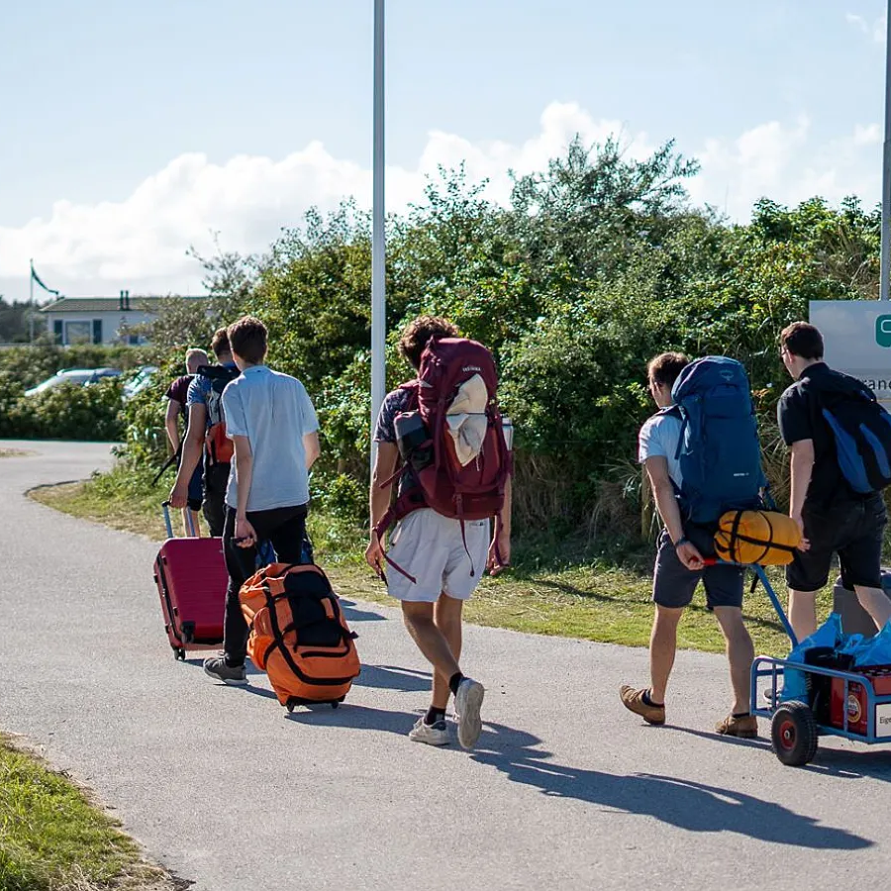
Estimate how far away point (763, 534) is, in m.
6.711
